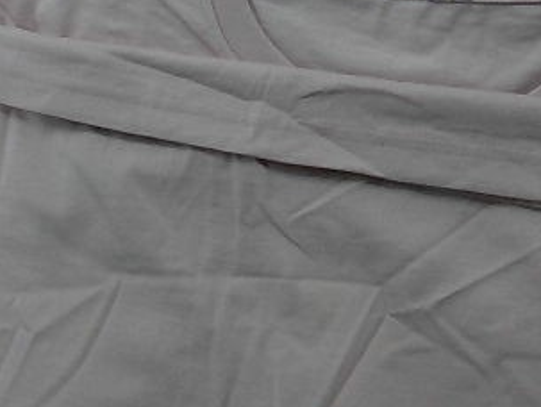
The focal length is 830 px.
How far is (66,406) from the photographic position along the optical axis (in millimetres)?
371

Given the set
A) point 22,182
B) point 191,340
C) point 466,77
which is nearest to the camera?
point 466,77

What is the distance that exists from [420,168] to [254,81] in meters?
0.079

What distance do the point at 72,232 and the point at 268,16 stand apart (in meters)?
0.131

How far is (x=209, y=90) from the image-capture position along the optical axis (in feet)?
1.164

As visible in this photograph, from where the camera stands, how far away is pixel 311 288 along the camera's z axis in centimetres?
34.3

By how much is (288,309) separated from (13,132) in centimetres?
15.4

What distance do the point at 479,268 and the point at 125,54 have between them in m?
0.177

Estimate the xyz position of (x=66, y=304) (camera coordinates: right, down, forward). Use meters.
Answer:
(-0.092, 0.045, 0.372)

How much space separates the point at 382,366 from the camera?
0.334 meters

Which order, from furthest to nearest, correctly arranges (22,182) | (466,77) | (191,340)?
(22,182)
(191,340)
(466,77)

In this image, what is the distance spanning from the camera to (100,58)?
14.52 inches

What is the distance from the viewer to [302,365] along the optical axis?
1.126 ft

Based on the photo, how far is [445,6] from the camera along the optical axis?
0.331m

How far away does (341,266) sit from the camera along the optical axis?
34.0 centimetres

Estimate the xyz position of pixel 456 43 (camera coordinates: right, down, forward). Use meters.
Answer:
(0.075, -0.064, 0.330)

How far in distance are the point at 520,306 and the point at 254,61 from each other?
14.7 centimetres

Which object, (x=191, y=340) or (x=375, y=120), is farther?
(x=191, y=340)

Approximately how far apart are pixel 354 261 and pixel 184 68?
0.363 ft

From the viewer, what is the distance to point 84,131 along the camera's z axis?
373 millimetres

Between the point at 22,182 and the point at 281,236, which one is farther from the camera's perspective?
the point at 22,182

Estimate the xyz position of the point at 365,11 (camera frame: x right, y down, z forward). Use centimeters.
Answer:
(3.9, -8.0, 34.0)
